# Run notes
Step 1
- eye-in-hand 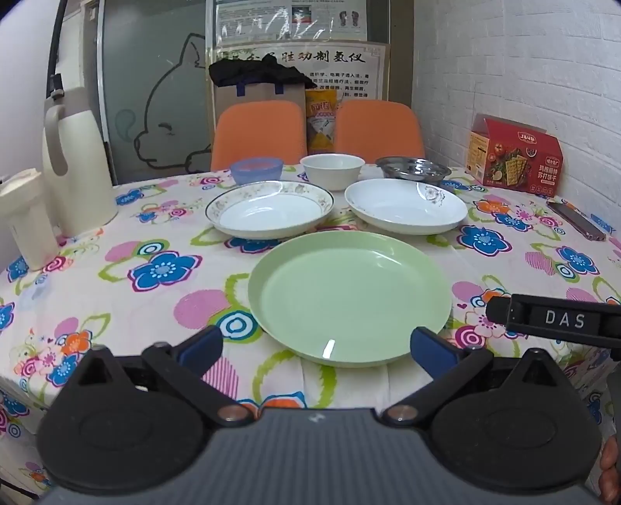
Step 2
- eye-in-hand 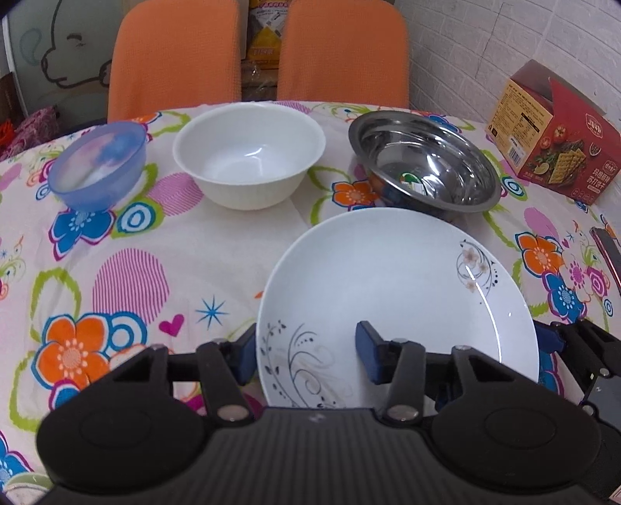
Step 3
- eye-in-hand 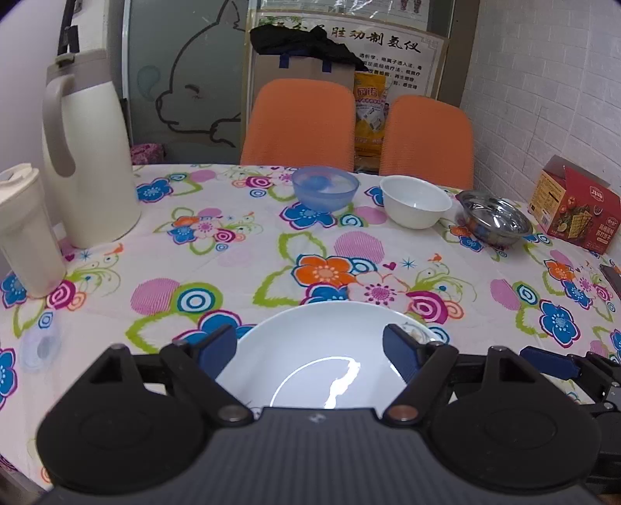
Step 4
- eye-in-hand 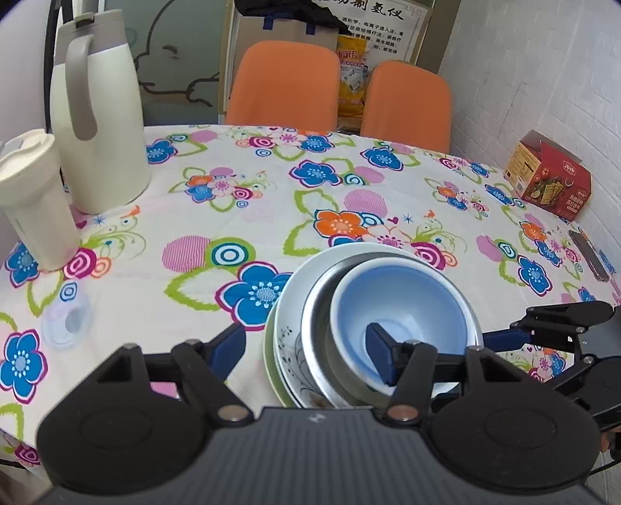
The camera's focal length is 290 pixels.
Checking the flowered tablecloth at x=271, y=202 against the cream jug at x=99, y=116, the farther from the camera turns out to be the flowered tablecloth.
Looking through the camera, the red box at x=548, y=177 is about 51.4 centimetres away.
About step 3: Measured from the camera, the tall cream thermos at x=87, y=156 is 24.2 centimetres away.
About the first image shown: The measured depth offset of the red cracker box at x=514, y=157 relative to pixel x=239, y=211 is 10.9 centimetres.
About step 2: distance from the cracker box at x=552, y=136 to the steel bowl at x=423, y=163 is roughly 21.2 centimetres
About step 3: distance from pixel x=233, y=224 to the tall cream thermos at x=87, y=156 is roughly 22.1 centimetres
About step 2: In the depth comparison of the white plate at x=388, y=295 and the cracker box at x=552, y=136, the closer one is the white plate.
